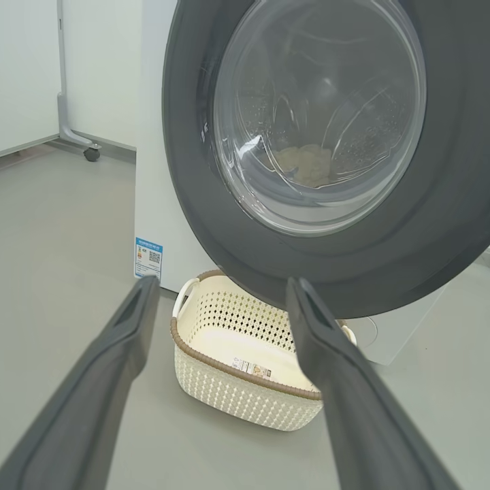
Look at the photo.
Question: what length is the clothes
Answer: about 0.106 m

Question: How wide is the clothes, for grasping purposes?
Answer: about 0.058 m

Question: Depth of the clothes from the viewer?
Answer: about 0.560 m

